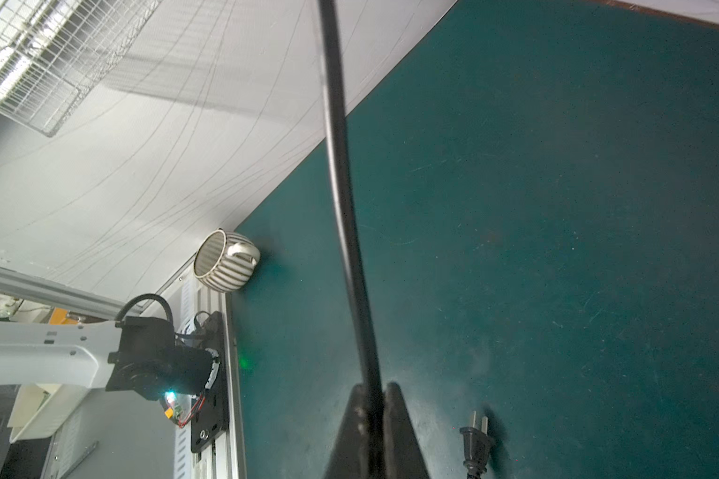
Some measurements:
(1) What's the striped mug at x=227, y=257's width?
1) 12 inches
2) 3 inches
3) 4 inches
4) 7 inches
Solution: 3) 4 inches
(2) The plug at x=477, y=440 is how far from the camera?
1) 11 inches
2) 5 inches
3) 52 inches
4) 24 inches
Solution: 1) 11 inches
